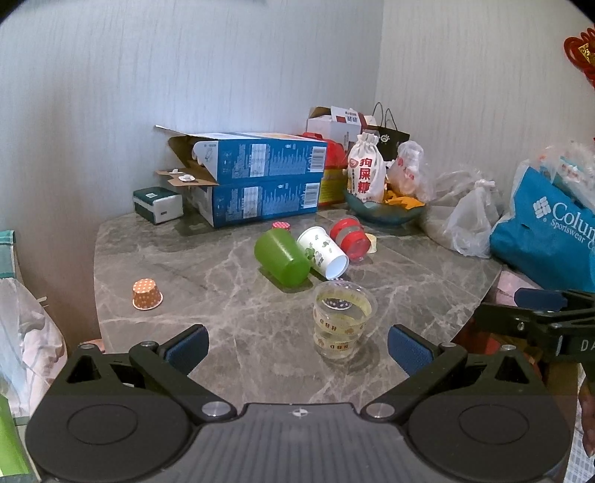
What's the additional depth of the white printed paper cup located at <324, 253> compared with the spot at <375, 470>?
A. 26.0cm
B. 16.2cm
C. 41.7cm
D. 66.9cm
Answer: C. 41.7cm
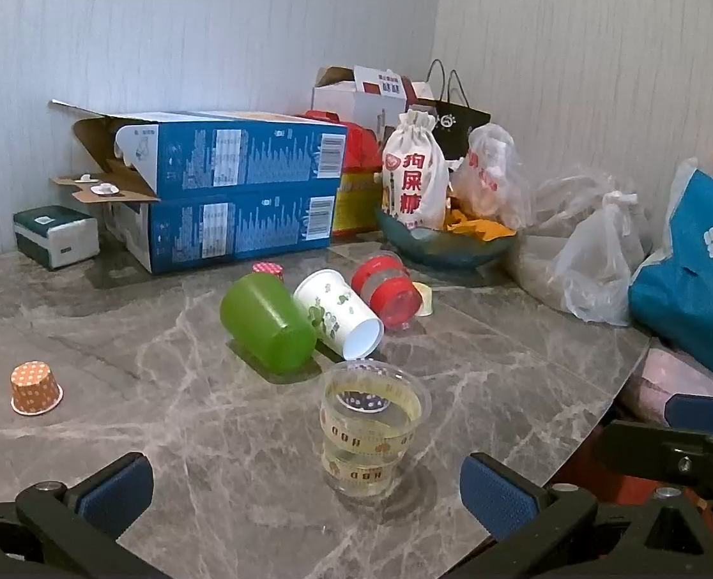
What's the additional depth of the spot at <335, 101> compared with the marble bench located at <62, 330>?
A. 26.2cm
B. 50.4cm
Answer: B. 50.4cm
